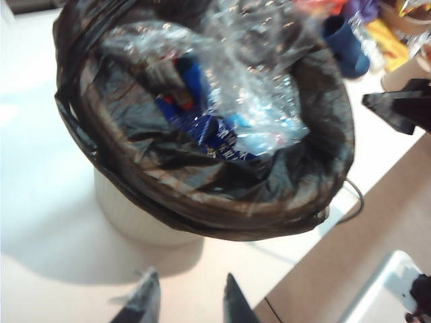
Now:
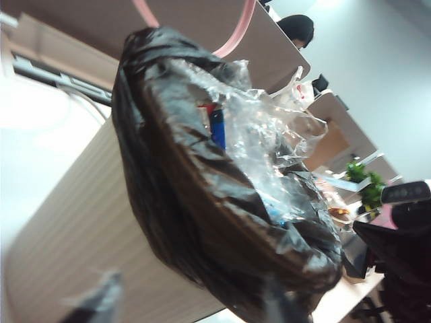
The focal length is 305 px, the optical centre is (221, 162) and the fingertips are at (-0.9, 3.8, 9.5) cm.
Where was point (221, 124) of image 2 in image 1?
[193, 67]
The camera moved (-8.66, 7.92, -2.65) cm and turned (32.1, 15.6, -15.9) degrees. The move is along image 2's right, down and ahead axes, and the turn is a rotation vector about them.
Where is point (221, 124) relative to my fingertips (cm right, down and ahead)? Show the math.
In image 1: (193, 67)
Lens distortion: small
Corrected for the turn = (193, 67) rotated by (-32.1, -15.6, 15.9) degrees = (110, 224)
Disparity in x = 110 - 221 = -111 px
Pixels from centre = 110 - 221 = -111 px
Depth = (focal length × move right - pixels from centre × move ahead) / disparity = (305 × (-8.66) - (-111) × (-2.65)) / (-111) = (-2641.3 - 294.15) / (-111) = -2935.45 / (-111) = 26.4 cm
Right of the camera = (x - centre x) × depth / focal length = (221 - 221) × 26.4 / 305 = 0.0 cm
Down from the camera = (y - centre y) × depth / focal length = (124 - 162) × 26.4 / 305 = -3.3 cm
Offset = (right, down, depth) - fingertips = (0.0, -3.3, 26.4) - (-0.9, 3.8, 9.5) = (0.9, -7.1, 16.9) cm
Between the fingers? no
